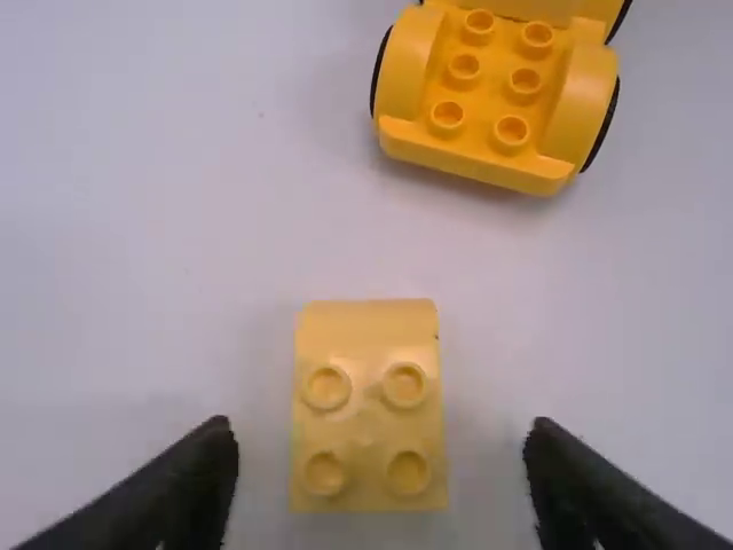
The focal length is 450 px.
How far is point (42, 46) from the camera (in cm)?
15.4
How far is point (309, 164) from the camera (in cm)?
13.6
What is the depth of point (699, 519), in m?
0.10
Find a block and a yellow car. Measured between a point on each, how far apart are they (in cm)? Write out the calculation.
Block: pixel (368, 446), depth ≈ 8.8 cm
Yellow car: pixel (495, 92), depth ≈ 11.6 cm
Offset in the image plane ≈ 8.8 cm
Depth offset = 11.6 - 8.8 = 2.8 cm
Distance = √(offset in the image plane² + depth offset²) = √(8.8² + 2.8²) = 9.2 cm
